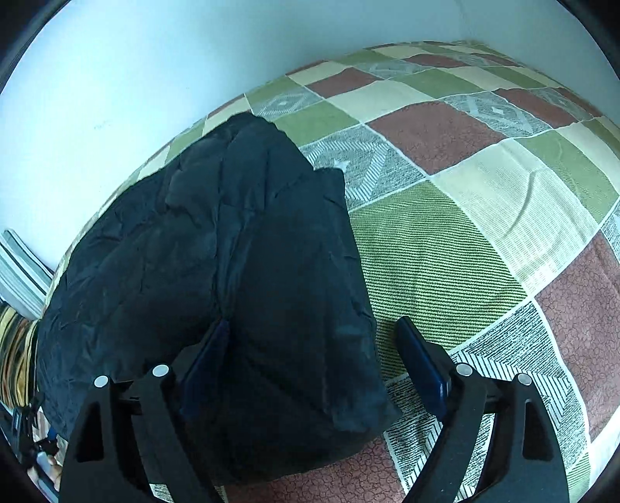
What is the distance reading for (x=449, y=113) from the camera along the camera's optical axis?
0.586 ft

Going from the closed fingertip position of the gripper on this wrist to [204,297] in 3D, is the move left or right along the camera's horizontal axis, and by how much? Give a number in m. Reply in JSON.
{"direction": "left", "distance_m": 0.062}

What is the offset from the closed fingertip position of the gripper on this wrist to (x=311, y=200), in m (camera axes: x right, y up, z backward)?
(-0.002, 0.070, -0.001)

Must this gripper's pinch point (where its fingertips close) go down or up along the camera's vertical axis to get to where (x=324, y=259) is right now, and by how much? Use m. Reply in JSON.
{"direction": "up", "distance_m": 0.036}

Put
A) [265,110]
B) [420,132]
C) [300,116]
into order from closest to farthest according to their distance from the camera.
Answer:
[420,132], [300,116], [265,110]

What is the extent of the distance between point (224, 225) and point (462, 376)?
0.477 feet

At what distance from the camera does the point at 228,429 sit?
0.278 feet

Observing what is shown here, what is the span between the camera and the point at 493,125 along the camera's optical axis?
0.497 ft

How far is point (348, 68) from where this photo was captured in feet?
1.076

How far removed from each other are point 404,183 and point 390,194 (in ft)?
0.050

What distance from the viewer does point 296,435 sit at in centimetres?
7.8

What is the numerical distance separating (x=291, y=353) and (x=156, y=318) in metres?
0.090

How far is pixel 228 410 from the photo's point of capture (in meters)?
0.090

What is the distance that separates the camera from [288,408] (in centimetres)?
8.4

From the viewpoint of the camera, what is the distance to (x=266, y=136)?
17.3 centimetres

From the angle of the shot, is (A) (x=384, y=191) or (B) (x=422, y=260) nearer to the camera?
(B) (x=422, y=260)

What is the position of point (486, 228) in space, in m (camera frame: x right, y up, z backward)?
(0.102, 0.018, -0.113)

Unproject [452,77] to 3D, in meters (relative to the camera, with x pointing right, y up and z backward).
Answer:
(0.203, 0.267, -0.224)

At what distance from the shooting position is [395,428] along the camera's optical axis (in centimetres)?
8.2

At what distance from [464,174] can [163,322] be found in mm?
221

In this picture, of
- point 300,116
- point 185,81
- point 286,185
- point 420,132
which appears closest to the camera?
point 286,185

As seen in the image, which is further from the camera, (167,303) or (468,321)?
(167,303)

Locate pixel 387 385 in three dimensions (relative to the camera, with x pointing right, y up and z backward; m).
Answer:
(0.034, -0.058, -0.095)

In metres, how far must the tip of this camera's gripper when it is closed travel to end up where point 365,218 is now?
0.073

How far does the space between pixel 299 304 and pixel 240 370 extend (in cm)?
4.3

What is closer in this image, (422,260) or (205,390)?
(205,390)

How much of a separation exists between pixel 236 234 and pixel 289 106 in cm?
26.4
